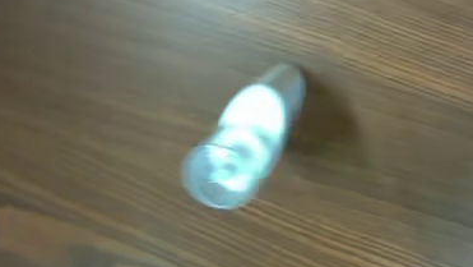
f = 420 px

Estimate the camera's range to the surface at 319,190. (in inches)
roughly 12.4 inches
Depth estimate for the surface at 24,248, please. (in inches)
roughly 16.8 inches
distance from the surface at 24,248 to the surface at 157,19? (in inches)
roughly 10.5 inches
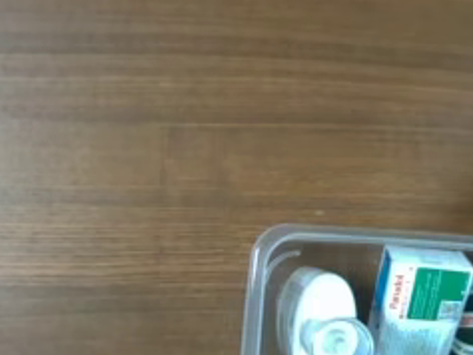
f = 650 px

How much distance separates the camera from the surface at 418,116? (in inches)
roughly 17.4 inches
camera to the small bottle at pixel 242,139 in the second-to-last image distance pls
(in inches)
roughly 7.8 inches
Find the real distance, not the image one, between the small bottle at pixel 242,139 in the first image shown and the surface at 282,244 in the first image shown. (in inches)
roughly 6.7 inches
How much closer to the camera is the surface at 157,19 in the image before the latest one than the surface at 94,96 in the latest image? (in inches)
4.4 inches
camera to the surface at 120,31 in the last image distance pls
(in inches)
roughly 17.1 inches
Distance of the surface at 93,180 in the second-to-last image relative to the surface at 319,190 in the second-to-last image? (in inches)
roughly 7.7 inches
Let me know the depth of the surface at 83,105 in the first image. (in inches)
roughly 14.1 inches
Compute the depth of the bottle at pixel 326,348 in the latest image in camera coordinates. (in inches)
roughly 13.3 inches
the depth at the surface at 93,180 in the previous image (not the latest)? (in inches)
roughly 14.9 inches
